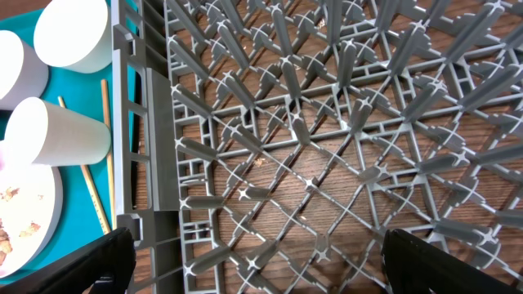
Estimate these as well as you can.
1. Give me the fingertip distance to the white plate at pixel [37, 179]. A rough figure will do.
41 centimeters
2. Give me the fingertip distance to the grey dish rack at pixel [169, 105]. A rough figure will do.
27 centimeters
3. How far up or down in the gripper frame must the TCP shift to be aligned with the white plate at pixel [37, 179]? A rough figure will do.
12 centimeters down
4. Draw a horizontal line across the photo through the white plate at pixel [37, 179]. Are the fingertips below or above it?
below
